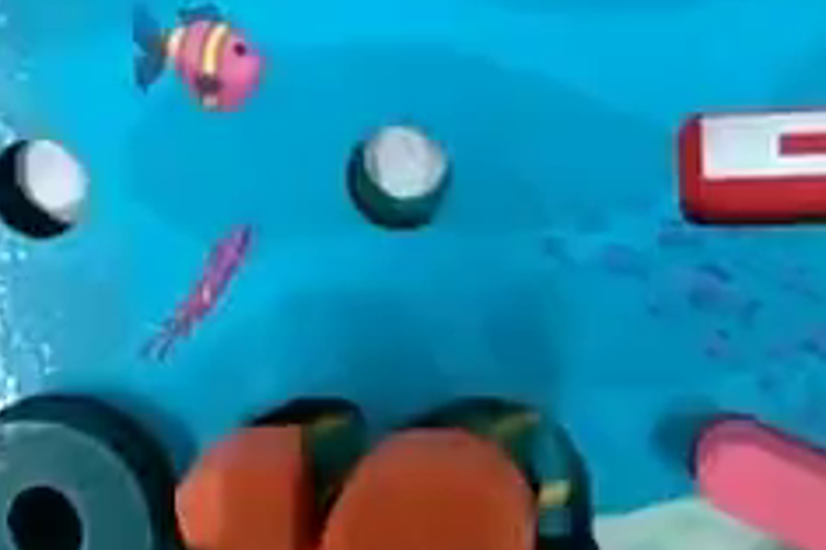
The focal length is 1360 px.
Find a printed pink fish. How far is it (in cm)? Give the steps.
Position in the image: (201, 47)
Edges: (138, 59), (260, 59)
Size in pixels = 260 − 138 = 122 px
True size ≈ 1.5 cm
Depth = focal length × true size / size in pixels = 1360 × 1.5 / 122 = 16.7 cm
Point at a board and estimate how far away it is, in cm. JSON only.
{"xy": [621, 64], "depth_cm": 15.4}
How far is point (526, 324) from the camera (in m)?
0.159
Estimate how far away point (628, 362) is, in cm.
15.8
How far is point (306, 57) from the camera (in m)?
0.159
